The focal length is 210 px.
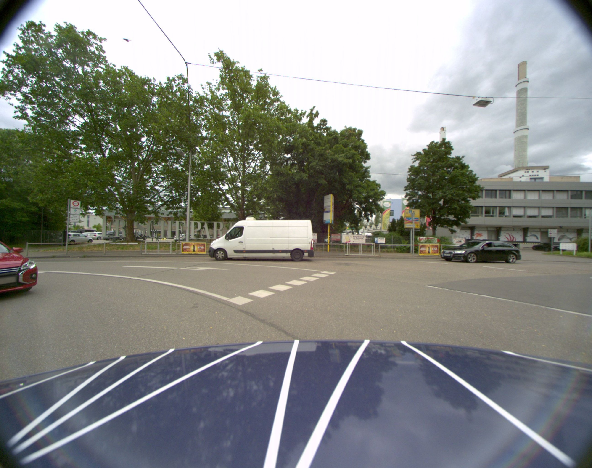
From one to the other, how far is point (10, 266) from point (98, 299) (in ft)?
6.52

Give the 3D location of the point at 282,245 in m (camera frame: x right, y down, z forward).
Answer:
(-0.80, 0.49, 11.71)

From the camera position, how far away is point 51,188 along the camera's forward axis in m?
16.9

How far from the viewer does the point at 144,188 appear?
67.1 ft

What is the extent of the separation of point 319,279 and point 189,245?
12.4m

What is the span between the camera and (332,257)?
15.8 meters

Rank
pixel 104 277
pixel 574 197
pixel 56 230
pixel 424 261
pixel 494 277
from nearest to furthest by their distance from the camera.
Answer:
pixel 104 277
pixel 494 277
pixel 424 261
pixel 56 230
pixel 574 197

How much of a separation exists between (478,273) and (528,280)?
61.2 inches

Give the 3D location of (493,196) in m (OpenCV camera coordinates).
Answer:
(40.32, -8.13, 42.76)

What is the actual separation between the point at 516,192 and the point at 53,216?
74364 mm

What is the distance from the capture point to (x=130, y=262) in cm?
1216

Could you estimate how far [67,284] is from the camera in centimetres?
650

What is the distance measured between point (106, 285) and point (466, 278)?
12.7m

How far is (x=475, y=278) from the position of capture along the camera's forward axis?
8.17m

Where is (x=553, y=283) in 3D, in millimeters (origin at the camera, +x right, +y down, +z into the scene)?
(9287, 1698, 7524)

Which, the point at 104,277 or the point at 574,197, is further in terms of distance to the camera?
the point at 574,197

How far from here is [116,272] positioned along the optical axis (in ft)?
27.8

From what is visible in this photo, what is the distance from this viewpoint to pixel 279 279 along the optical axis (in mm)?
7507

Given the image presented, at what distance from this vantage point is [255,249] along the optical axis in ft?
38.3

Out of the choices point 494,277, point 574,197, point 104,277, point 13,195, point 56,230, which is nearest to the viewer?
point 104,277

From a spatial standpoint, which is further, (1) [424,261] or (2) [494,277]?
(1) [424,261]

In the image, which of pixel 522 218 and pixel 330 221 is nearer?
pixel 330 221

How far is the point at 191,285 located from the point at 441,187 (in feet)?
89.1
